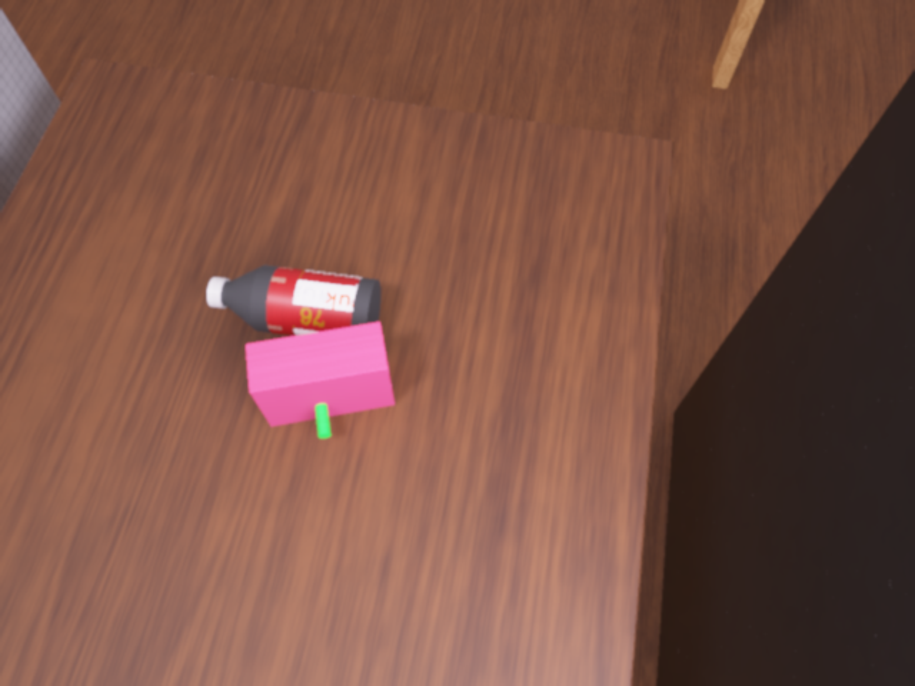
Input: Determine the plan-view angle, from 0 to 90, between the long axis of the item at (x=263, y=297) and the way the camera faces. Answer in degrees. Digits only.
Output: 82
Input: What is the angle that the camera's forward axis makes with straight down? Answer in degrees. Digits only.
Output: 26
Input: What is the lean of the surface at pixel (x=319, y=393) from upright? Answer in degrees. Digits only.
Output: 0
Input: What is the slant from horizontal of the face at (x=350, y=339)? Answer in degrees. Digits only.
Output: 0
